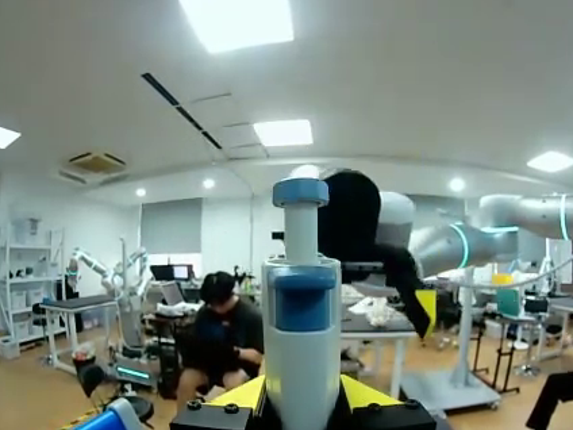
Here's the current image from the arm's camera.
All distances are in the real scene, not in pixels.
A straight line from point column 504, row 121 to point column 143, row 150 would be 421 cm long.
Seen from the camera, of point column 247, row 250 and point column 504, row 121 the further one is point column 247, row 250.
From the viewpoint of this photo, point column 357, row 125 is 300 cm away.
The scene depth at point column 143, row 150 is 337 cm.
